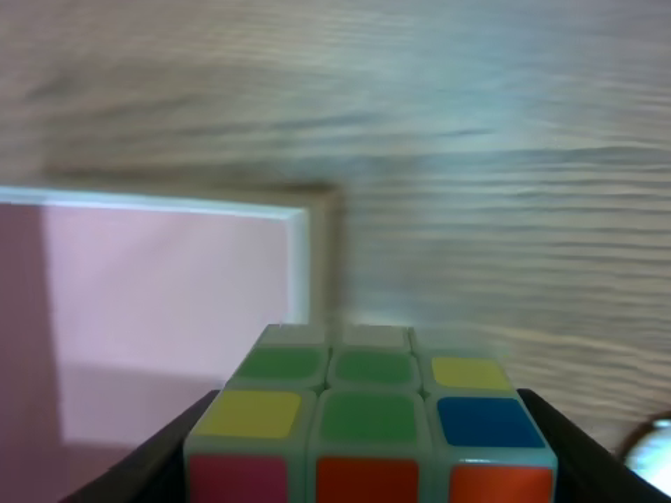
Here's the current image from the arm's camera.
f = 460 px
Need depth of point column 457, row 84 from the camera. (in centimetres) 25.7 cm
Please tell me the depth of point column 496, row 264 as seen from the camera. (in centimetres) 27.4 cm
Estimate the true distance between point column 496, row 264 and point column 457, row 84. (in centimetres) 11.0 cm
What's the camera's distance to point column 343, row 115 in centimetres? 26.9 cm
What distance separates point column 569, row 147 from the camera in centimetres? 25.5 cm
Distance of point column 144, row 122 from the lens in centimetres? 28.7 cm
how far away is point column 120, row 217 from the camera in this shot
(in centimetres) 29.9 cm
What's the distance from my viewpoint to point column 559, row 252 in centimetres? 26.7 cm
